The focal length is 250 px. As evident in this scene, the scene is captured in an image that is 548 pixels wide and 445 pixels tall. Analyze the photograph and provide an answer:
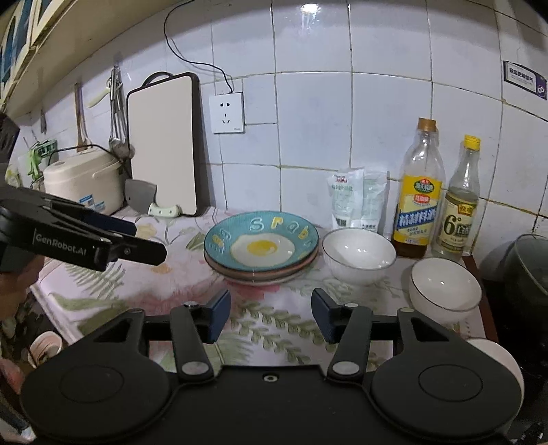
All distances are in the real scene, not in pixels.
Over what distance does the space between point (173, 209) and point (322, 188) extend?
0.382 metres

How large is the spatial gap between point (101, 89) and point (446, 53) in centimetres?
99.2

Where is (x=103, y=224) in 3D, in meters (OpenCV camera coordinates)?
(-0.168, -0.014, 0.219)

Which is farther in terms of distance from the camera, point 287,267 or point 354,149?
point 354,149

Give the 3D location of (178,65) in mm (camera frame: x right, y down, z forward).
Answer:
(-228, -432, 504)

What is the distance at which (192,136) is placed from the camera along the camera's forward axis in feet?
1.818

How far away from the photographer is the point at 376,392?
47mm

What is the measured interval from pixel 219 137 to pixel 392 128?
0.386 meters

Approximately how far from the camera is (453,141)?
0.359m

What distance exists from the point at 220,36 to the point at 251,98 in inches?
7.02

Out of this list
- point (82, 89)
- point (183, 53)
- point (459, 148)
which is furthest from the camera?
point (82, 89)

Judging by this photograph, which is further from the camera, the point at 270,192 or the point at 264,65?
the point at 270,192

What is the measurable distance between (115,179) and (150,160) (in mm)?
162

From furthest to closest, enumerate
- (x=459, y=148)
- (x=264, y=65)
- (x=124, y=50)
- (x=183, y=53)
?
(x=124, y=50) → (x=183, y=53) → (x=264, y=65) → (x=459, y=148)

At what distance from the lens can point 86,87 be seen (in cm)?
66.3

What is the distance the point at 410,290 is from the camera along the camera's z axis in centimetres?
31.6

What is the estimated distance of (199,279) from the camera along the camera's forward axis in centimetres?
42.8

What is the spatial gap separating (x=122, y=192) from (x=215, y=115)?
0.428m

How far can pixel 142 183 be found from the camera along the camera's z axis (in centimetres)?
67.5

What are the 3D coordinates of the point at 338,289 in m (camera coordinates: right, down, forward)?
(0.109, 0.081, 0.389)

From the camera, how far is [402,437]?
0.111 feet

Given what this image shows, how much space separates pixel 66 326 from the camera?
0.324m

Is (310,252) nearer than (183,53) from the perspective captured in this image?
Yes
